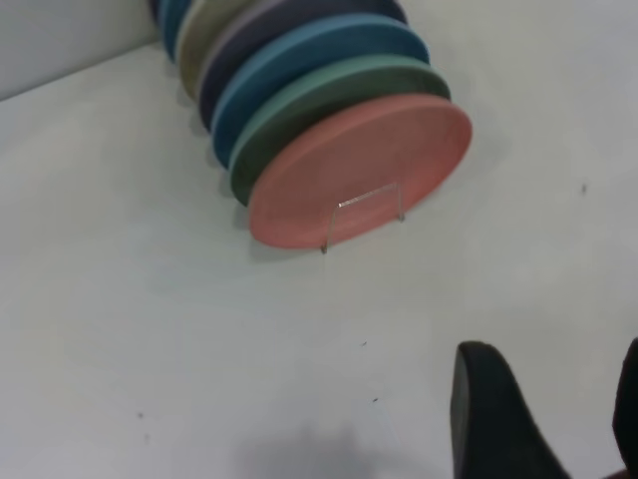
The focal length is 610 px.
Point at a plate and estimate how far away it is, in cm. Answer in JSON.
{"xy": [406, 142], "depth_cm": 49.6}
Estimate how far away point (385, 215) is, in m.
0.59
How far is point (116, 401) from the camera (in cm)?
55.9
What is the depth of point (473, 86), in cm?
63.3
